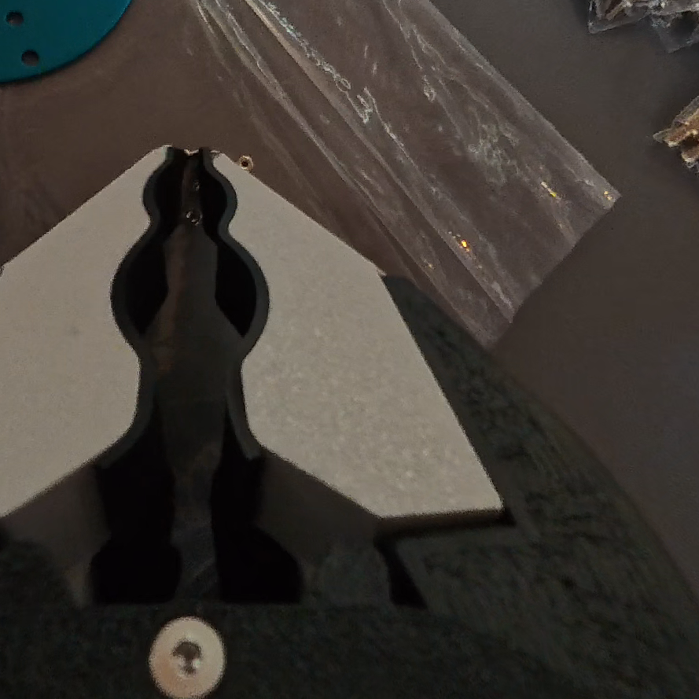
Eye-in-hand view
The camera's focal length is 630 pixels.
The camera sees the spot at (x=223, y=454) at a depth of 5.5 in.
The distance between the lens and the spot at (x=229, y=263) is 4.0 in.
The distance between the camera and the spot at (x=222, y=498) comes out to 5.6 in.
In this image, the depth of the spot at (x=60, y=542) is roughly 2.6 in.
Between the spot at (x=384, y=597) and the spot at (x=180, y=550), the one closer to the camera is the spot at (x=384, y=597).
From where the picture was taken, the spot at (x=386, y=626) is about 2.3 in away.
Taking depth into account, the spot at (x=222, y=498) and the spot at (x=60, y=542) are 3.0 in apart.
